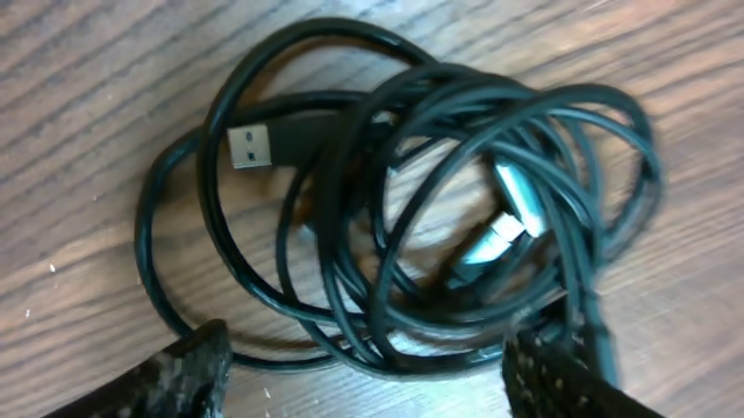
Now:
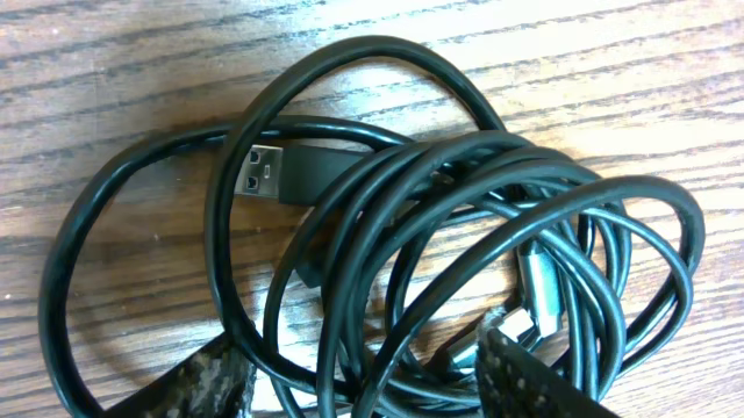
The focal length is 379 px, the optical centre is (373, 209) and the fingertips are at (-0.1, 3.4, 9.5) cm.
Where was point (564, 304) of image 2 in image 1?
[545, 207]
